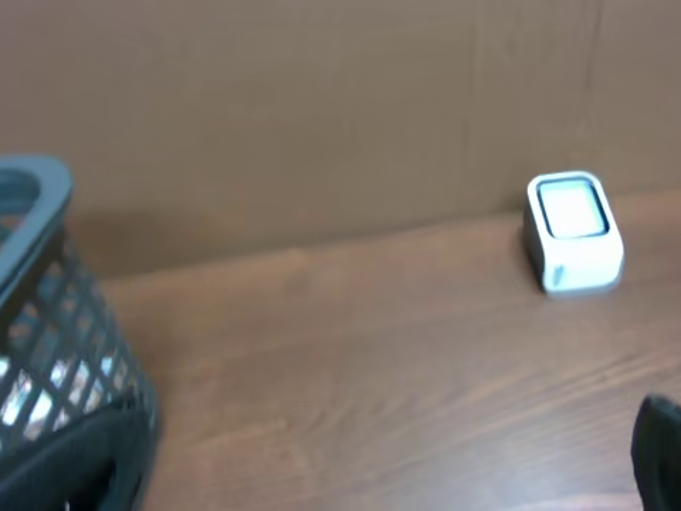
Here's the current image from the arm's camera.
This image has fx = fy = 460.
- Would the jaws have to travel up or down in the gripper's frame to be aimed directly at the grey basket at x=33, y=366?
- down
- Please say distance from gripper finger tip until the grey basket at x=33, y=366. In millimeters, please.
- 282mm
